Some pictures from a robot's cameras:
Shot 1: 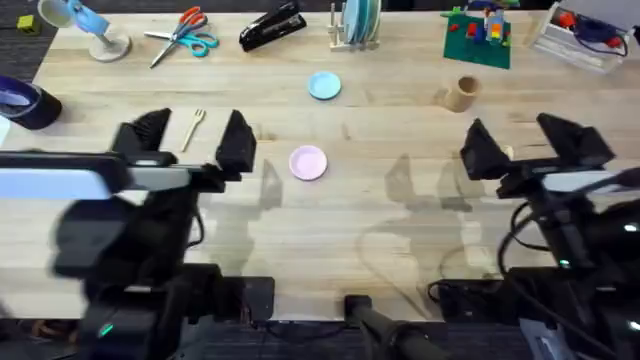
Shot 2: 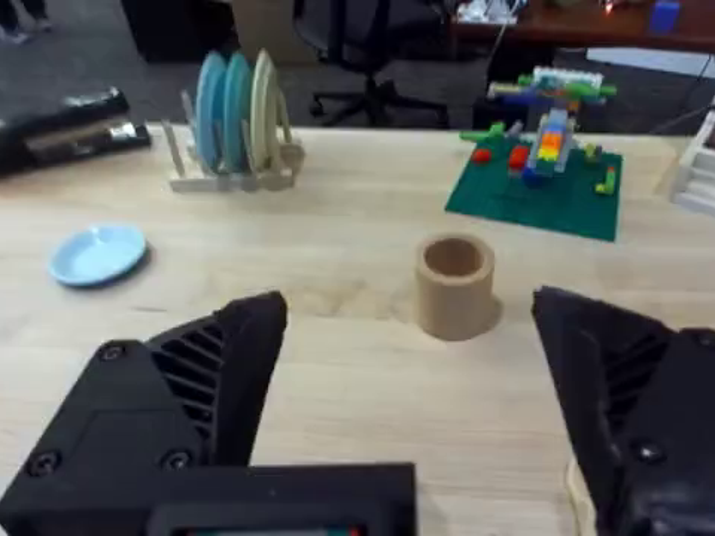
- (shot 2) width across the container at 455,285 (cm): 5.3
